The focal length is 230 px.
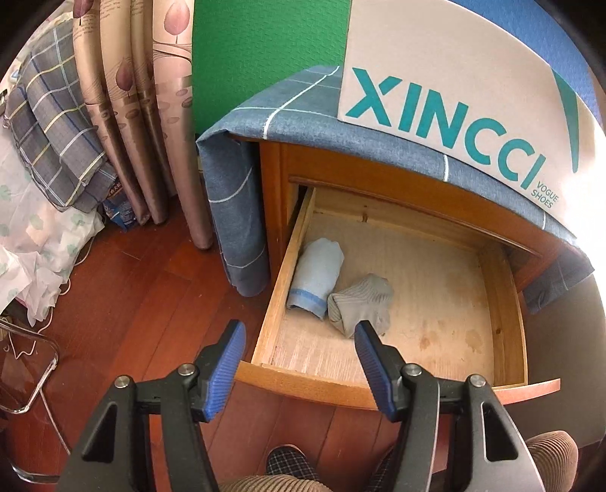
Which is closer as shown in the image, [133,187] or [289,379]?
[289,379]

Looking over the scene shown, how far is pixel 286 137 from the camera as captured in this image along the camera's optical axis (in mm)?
138

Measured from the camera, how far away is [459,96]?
9.4 centimetres

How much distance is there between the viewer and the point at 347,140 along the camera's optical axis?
13.3cm

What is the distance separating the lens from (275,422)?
1.351ft

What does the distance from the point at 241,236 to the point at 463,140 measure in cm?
24.5

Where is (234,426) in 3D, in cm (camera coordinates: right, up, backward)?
(-14.2, -36.4, -40.0)

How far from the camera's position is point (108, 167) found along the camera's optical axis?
19.39 inches

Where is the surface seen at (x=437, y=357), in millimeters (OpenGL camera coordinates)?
(192, -135, -261)

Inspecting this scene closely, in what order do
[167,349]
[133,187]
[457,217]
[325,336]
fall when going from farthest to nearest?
[133,187]
[167,349]
[325,336]
[457,217]

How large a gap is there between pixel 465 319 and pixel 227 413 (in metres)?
0.50

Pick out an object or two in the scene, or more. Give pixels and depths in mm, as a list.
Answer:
- red-brown wooden floor [143,287]: 586 mm

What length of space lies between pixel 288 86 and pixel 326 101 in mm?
68

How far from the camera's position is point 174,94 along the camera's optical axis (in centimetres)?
30.7

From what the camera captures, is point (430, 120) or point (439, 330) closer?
point (430, 120)

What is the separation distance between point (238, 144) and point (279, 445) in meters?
0.54

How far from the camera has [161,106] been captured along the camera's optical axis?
0.32 m

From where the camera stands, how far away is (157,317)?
53.7 cm
